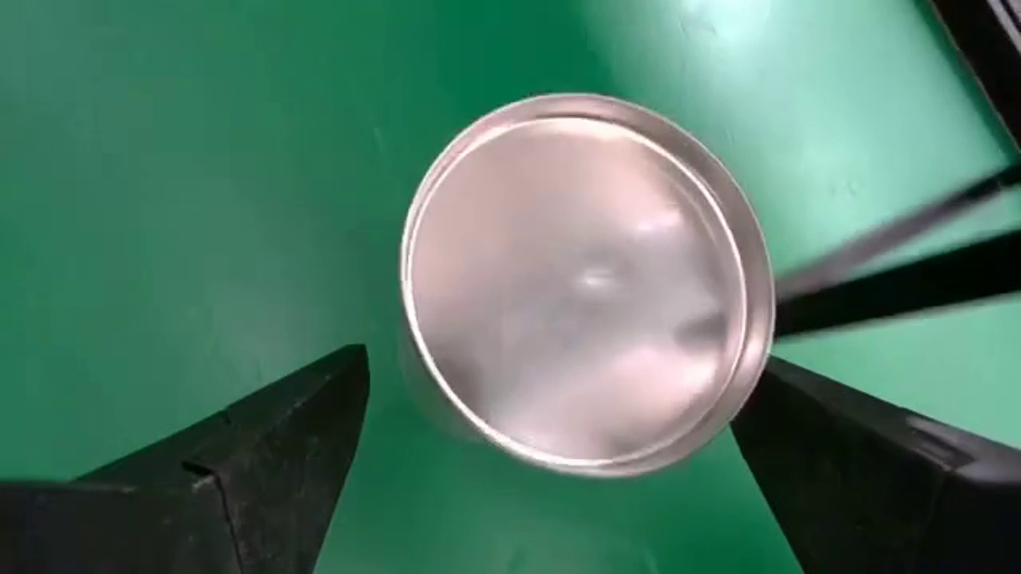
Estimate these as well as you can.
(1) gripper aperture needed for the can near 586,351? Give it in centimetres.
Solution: 6.3 centimetres.
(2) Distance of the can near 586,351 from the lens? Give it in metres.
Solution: 0.089 metres.
